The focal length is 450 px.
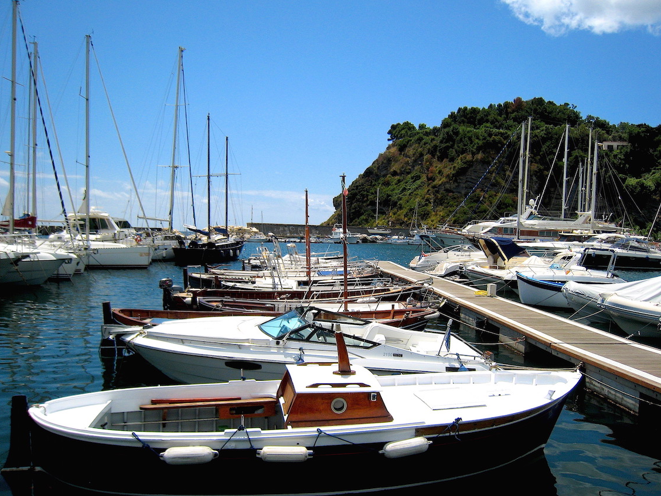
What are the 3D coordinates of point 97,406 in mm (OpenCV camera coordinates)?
(-3385, 2306, 6580)

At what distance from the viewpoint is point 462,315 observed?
770 inches

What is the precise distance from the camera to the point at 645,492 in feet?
22.8

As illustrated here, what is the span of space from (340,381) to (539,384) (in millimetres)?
4185

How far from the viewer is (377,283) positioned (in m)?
23.0

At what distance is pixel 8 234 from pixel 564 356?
27.4 meters

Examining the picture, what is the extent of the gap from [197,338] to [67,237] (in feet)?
103

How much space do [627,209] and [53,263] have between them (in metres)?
82.0

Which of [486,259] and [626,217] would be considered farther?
[626,217]

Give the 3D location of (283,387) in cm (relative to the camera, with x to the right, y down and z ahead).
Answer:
(-71, 212, 685)

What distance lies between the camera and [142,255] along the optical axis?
126 feet

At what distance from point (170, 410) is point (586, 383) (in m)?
9.64

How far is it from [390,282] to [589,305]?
8.88 m

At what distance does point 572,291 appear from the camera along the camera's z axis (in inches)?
743

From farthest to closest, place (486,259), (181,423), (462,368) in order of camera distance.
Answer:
(486,259) > (462,368) > (181,423)

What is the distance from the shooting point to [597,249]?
133 feet

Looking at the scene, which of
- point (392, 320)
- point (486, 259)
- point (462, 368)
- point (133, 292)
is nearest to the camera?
point (462, 368)

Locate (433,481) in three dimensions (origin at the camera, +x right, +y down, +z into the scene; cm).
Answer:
(147, 335, 642)

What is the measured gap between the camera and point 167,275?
35.0 m

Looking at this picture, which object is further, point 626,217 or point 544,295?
point 626,217

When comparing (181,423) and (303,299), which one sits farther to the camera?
(303,299)

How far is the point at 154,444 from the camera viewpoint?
5580 mm

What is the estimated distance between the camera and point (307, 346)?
32.7 feet
